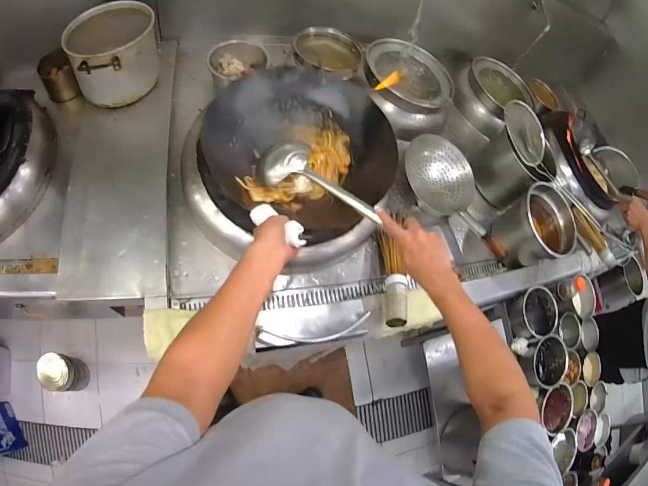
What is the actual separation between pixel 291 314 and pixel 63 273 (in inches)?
22.14

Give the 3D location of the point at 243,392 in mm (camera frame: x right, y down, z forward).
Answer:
(-326, 649, 1409)

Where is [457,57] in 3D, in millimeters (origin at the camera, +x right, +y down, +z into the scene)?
(691, -895, 1512)

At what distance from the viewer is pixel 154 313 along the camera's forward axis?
69.6 centimetres

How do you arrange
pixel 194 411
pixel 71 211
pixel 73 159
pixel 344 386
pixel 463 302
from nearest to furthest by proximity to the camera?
pixel 194 411 < pixel 463 302 < pixel 71 211 < pixel 73 159 < pixel 344 386

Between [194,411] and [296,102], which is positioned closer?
[194,411]

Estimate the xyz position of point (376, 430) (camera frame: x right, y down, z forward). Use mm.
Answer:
(285, 934, 1597)

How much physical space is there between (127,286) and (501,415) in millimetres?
750

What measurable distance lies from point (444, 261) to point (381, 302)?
28.8 centimetres

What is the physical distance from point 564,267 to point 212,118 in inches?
48.40

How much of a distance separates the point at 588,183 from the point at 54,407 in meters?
2.599

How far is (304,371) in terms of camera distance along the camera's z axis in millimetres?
1514

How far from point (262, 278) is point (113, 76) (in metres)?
0.723

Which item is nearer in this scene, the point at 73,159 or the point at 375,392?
the point at 73,159

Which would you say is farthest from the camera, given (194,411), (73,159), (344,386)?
(344,386)

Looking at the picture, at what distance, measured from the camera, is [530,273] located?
3.254 ft

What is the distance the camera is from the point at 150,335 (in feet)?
2.220

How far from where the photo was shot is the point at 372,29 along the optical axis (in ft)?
3.581

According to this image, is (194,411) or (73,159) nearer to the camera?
(194,411)

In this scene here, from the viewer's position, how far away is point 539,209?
0.993 metres

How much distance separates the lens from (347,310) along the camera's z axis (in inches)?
31.92

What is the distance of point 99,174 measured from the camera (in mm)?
793

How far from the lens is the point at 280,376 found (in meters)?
1.476
